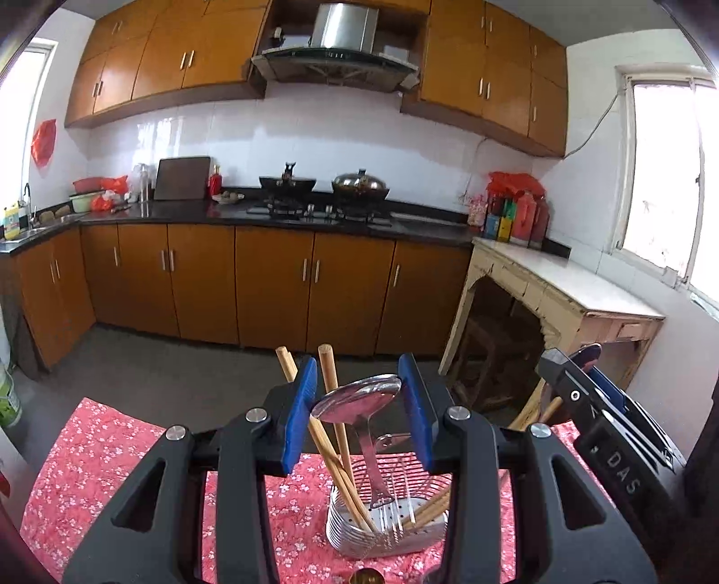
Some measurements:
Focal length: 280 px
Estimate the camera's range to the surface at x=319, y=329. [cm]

140.7 cm

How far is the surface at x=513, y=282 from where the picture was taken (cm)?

92.0 cm

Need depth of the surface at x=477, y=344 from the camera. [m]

1.249 m

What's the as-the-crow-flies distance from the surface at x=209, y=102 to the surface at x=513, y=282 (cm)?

199.4 cm

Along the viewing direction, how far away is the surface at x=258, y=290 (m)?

1.276 m

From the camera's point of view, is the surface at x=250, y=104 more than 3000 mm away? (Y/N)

N

